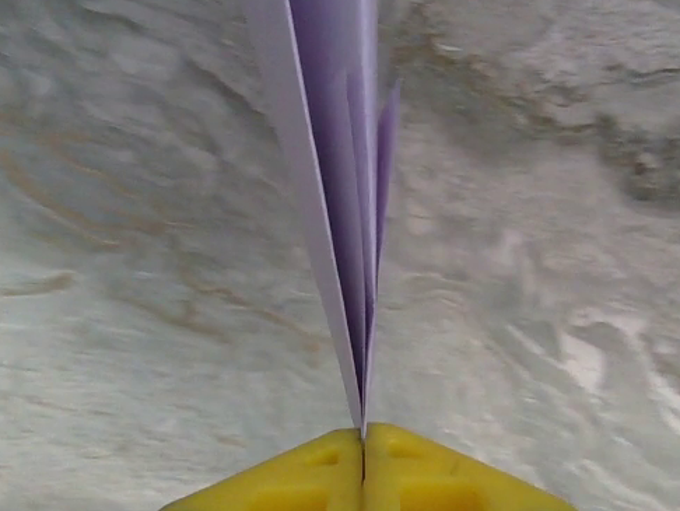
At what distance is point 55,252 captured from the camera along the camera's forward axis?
0.20m

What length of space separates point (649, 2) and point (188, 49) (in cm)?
22.5

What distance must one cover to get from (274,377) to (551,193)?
152 mm

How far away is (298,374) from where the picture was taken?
22.6 centimetres

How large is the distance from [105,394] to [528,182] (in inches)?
7.85

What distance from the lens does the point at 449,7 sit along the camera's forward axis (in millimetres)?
236

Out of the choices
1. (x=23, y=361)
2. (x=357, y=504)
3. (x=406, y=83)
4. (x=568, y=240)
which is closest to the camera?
(x=357, y=504)

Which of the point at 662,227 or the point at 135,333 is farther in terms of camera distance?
the point at 662,227

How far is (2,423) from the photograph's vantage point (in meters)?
0.20

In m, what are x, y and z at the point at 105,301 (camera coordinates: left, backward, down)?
(0.087, -0.206, 0.017)

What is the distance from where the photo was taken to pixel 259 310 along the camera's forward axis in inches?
8.69

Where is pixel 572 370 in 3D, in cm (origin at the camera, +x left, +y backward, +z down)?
(-11.3, -26.1, 5.6)

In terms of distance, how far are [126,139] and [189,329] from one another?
76 millimetres

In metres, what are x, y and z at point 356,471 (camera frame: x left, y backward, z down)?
(-0.002, -0.076, 0.030)

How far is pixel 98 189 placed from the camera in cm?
20.3

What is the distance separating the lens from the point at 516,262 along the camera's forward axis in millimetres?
250

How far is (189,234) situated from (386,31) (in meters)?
0.12

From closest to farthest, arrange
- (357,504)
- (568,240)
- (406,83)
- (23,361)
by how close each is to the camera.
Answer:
(357,504)
(23,361)
(406,83)
(568,240)

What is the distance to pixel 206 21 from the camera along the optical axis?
210mm

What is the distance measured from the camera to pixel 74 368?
0.20 m

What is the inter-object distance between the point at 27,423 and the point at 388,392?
5.47 inches

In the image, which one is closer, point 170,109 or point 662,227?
point 170,109

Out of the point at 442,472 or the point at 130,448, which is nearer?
the point at 442,472
